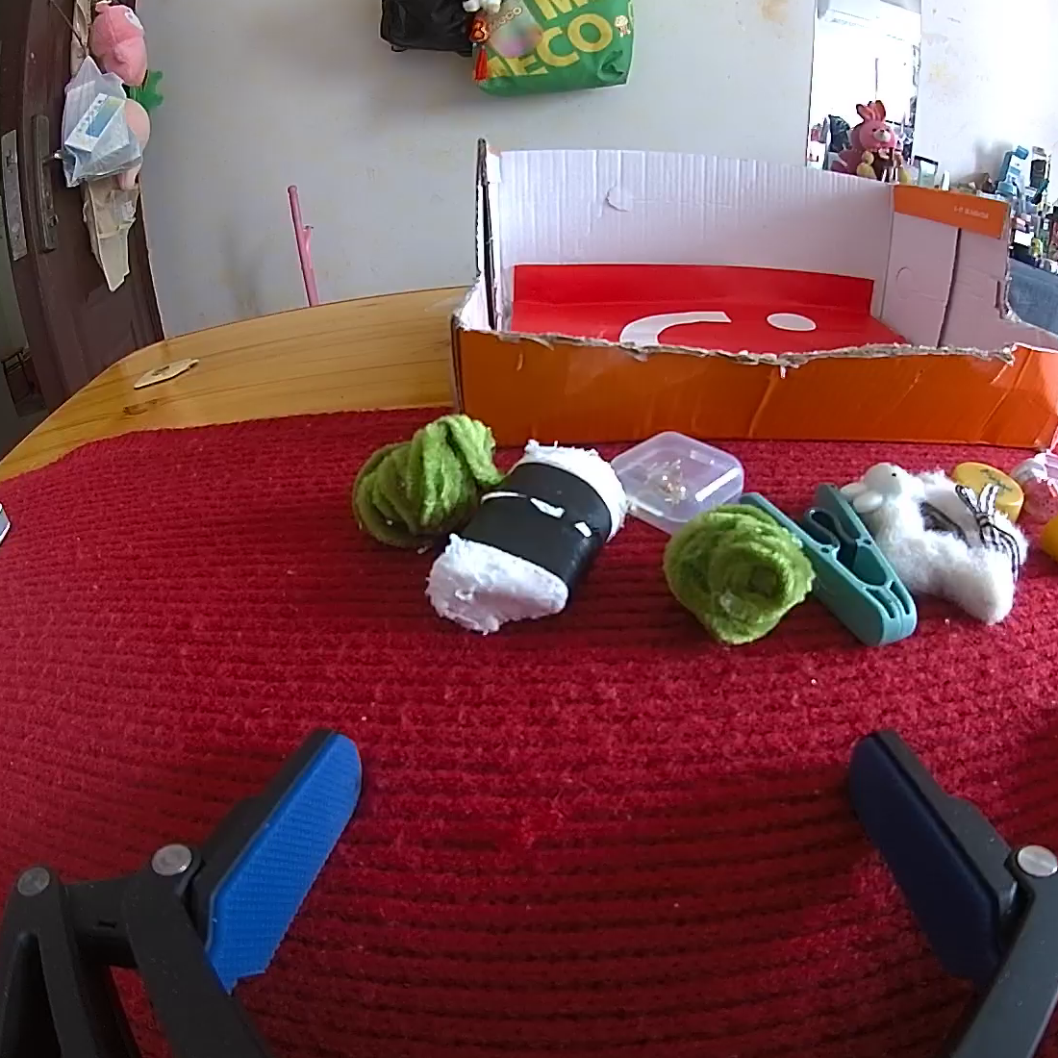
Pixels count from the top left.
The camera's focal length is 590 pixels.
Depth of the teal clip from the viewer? 134 mm
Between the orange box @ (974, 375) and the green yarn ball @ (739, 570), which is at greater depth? the orange box
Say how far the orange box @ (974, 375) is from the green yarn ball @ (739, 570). 146 mm
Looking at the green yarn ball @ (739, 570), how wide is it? 28 mm
